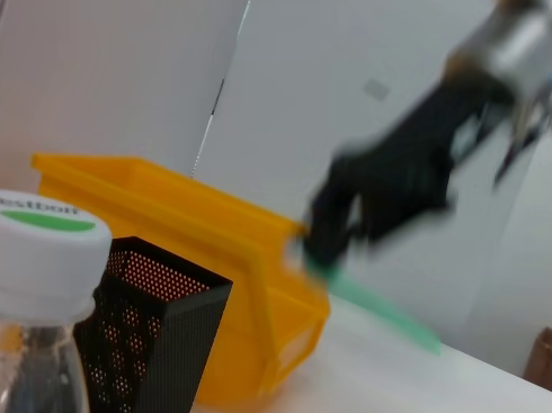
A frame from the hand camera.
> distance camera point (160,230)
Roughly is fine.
0.46 metres
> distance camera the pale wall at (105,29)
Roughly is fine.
0.64 metres
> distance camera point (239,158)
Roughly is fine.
0.90 metres
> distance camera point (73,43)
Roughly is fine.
0.61 metres
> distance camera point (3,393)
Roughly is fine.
0.14 metres
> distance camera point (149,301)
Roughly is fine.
0.33 metres
